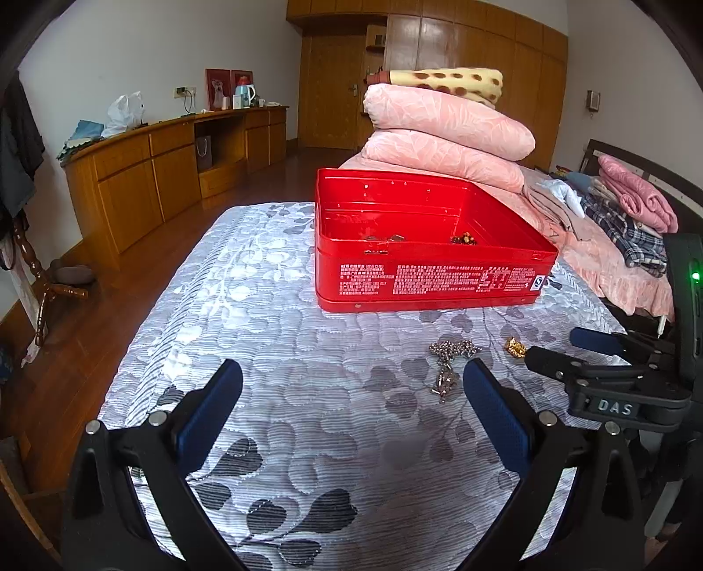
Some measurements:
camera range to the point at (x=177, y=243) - 1187 millimetres.
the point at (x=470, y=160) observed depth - 827 millimetres.
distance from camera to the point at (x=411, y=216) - 409 millimetres.
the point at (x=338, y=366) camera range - 184 millimetres.
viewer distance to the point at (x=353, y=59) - 2751 millimetres.
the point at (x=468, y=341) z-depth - 209 millimetres.
